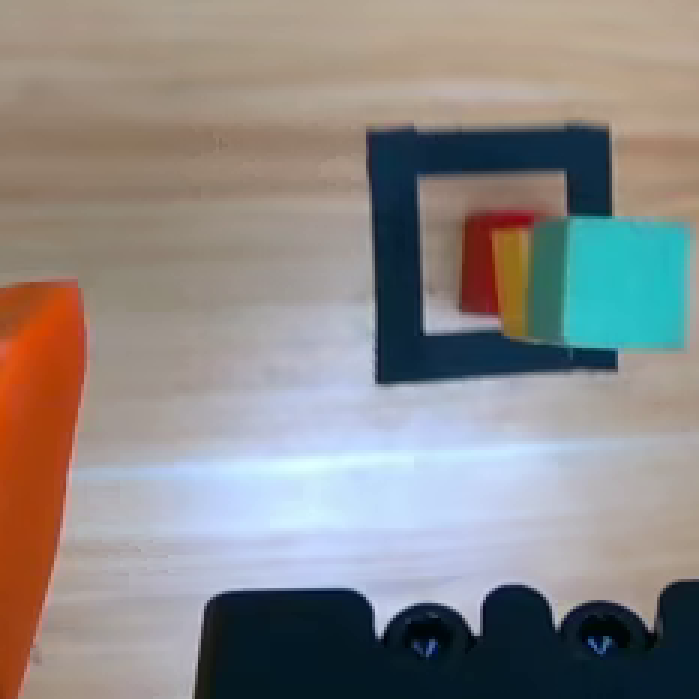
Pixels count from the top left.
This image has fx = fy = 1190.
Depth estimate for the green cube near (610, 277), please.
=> 361 millimeters
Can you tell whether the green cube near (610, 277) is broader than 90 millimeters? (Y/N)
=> N
